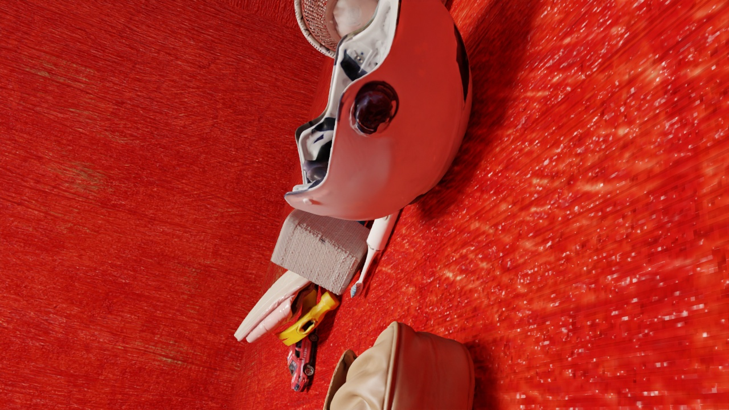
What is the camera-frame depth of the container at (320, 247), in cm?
75.0
